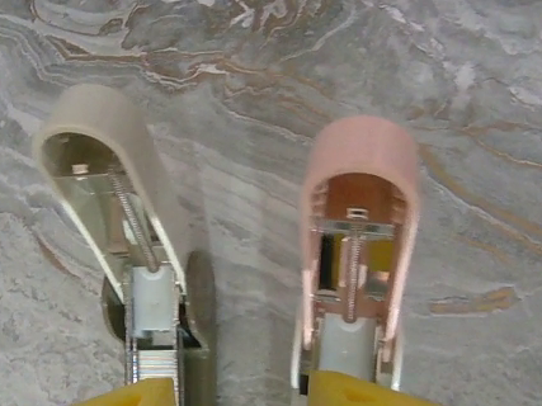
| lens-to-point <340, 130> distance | 10 centimetres. |
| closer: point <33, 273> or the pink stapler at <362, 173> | The pink stapler at <362, 173>. |
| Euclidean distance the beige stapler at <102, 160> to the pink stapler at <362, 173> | 6 centimetres. |
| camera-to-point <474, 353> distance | 14 centimetres. |
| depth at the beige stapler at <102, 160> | 11 centimetres. |
